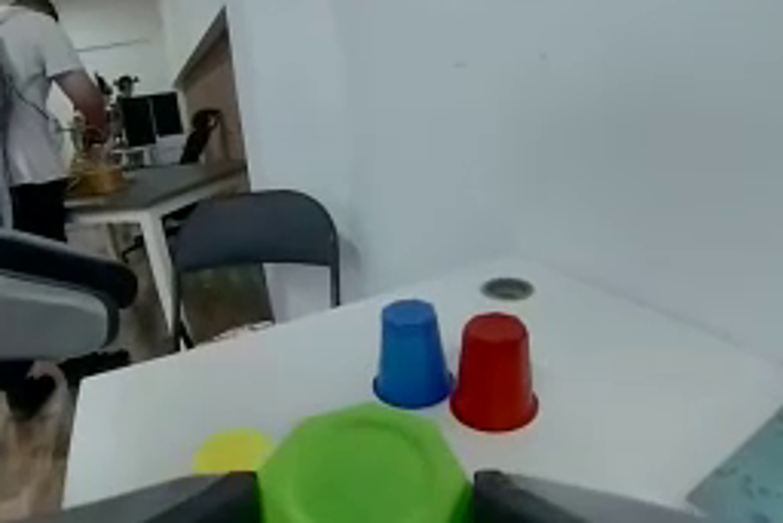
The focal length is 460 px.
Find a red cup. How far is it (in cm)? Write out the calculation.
Location: (497, 389)
Opposite edges: (493, 313), (493, 432)
Size in the image = 432 - 313 = 119 px
Real size ~ 9.4 cm
Distance from the camera = focal length * real size / size in the image = 460 * 9.4 / 119 = 36.3 cm
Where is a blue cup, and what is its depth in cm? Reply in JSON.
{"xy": [408, 380], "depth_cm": 37.9}
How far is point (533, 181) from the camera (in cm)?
62.0
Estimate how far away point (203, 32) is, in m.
2.321
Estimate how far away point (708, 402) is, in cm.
32.6
